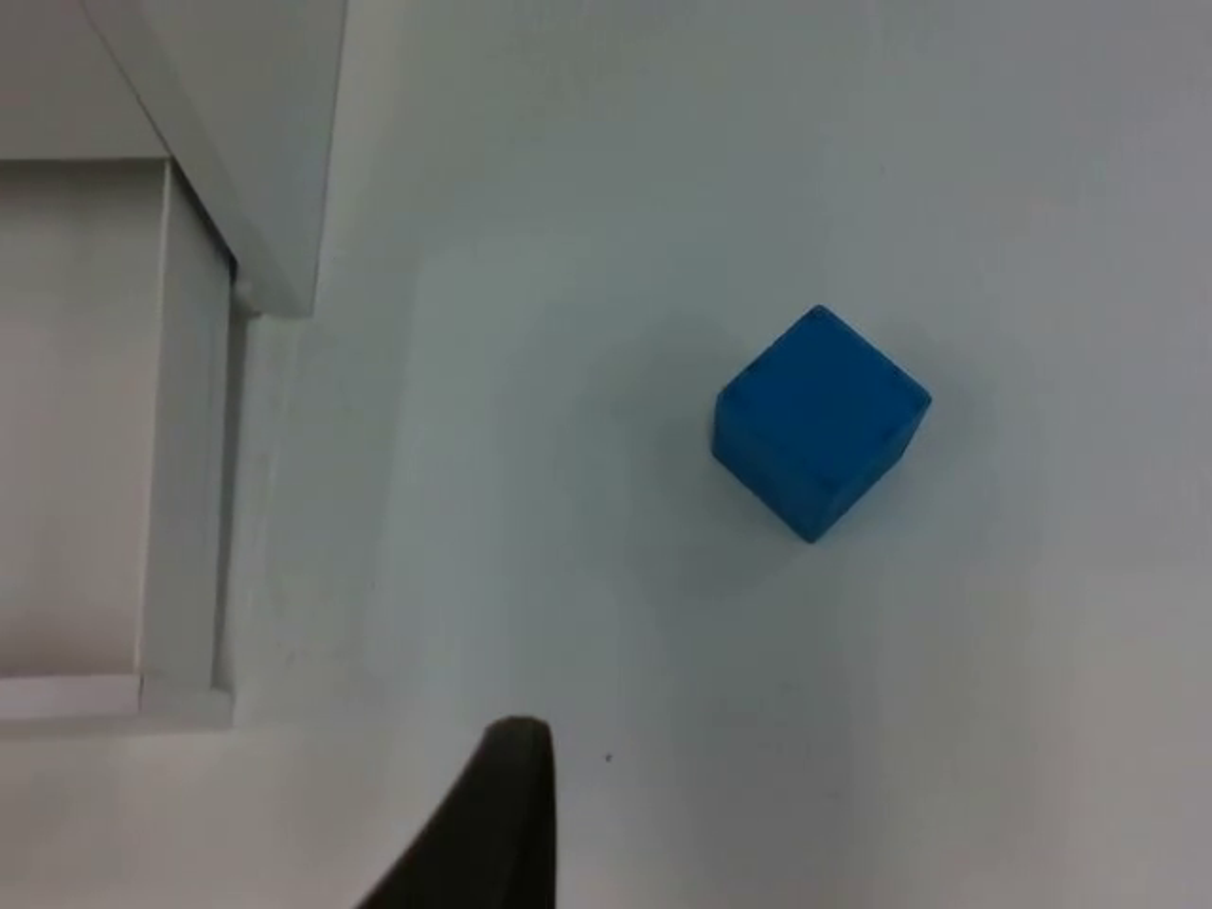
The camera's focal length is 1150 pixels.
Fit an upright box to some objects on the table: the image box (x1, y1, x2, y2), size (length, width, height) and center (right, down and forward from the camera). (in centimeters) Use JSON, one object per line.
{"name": "blue cube", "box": [712, 307, 932, 542], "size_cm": [5.2, 5.0, 5.0], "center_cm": [6.9, -0.5, 38.3]}

